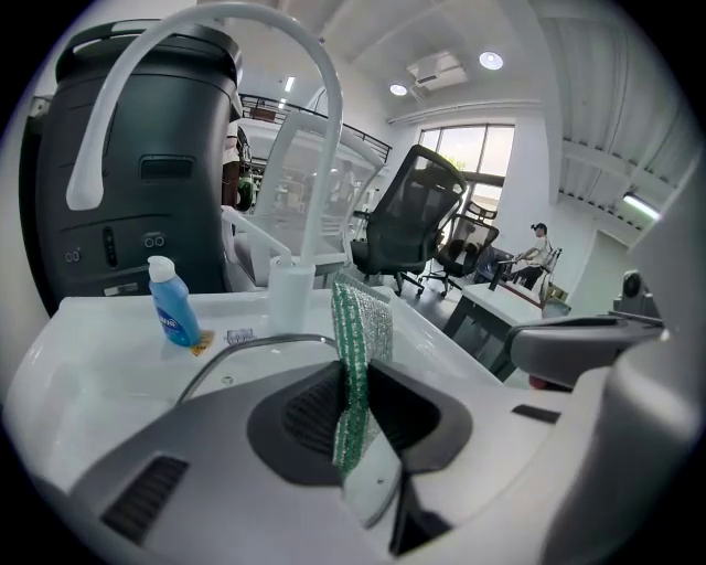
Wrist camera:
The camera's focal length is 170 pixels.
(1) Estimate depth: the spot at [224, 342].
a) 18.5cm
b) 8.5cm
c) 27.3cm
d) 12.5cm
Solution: a
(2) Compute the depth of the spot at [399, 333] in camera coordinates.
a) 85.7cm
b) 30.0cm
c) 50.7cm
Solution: b
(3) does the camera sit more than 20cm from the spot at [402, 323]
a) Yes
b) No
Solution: a
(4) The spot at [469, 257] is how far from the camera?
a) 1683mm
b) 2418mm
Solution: a
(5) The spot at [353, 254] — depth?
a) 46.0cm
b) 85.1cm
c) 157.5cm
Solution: b
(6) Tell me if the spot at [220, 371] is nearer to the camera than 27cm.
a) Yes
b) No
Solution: a
